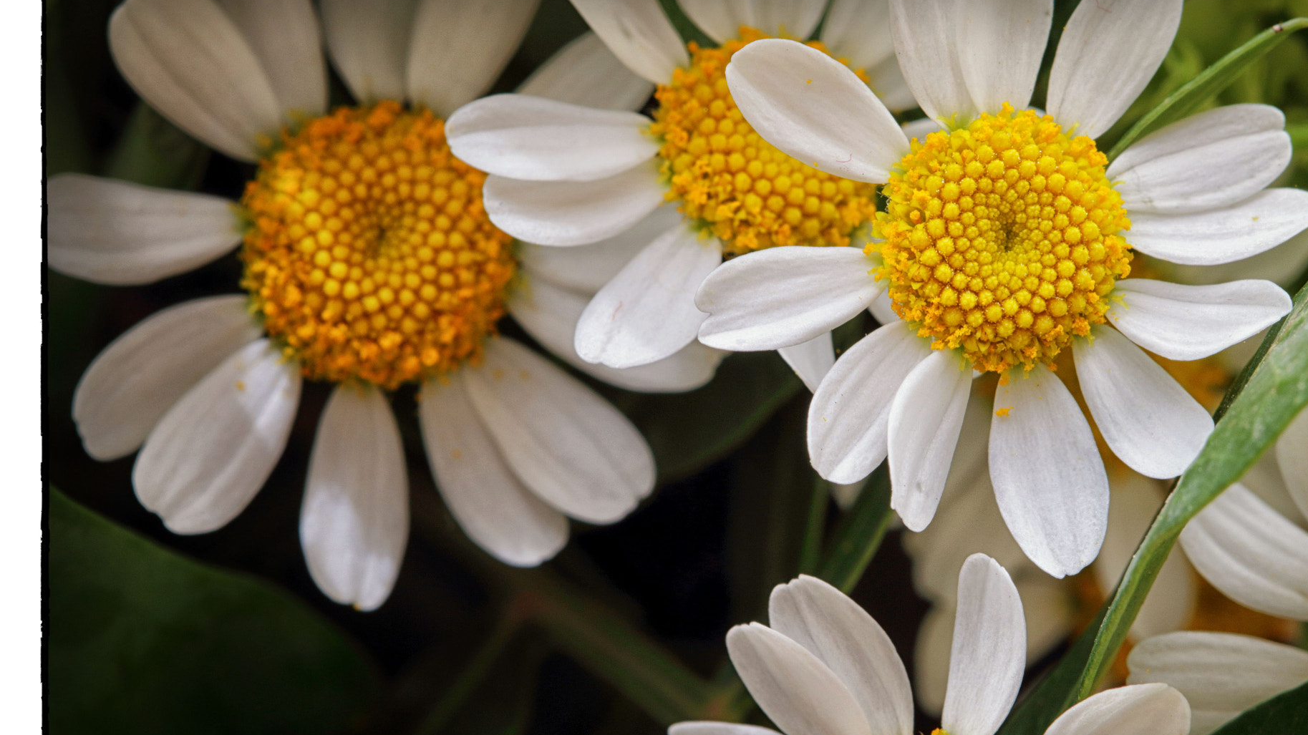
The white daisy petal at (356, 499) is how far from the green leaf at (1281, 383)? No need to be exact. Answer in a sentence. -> In the real scene, the green leaf at (1281, 383) and the white daisy petal at (356, 499) are separated by 4 cm, point to point.
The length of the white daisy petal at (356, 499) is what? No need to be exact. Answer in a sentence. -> Based on the photo, the length of the white daisy petal at (356, 499) is estimated at 1 cm.
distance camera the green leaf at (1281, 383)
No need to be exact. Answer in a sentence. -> The depth of the green leaf at (1281, 383) is 7 cm.
